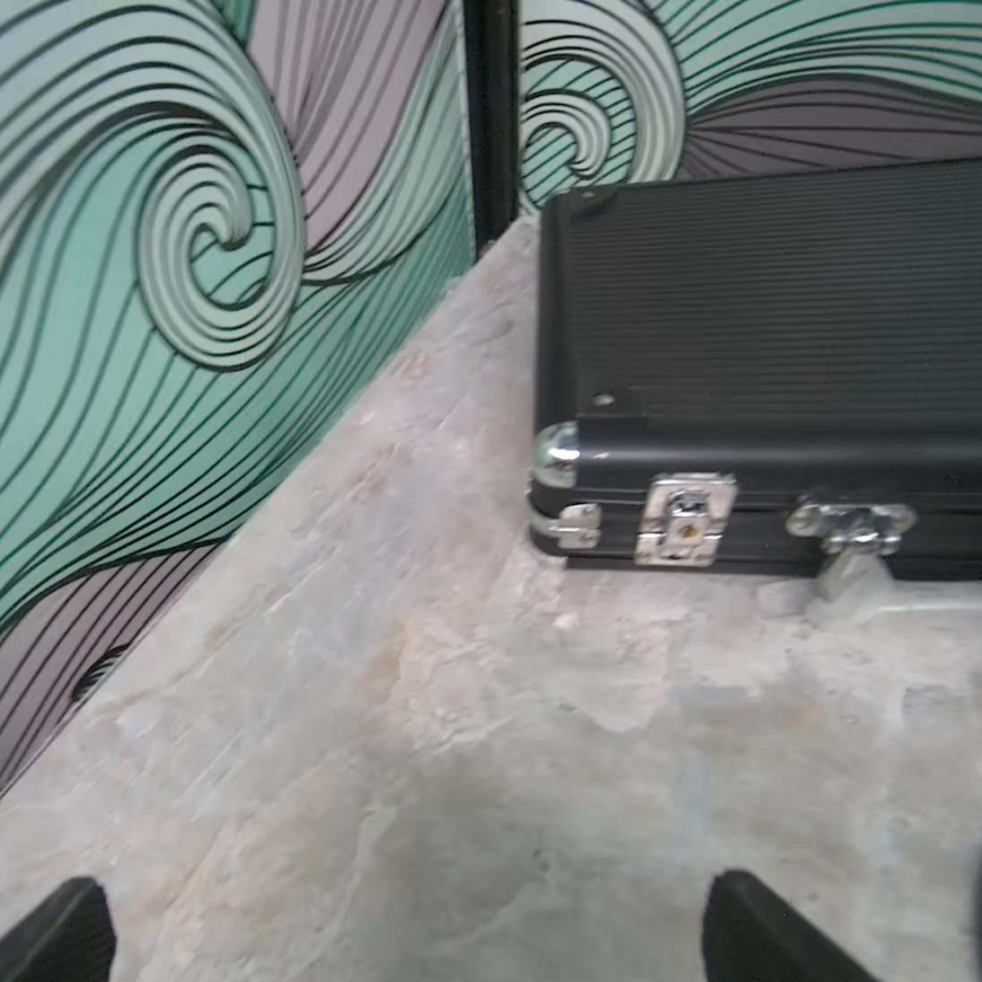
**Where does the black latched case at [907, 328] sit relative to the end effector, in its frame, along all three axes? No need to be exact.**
Right: 0.18 m, then up: 0.06 m, then forward: 0.17 m

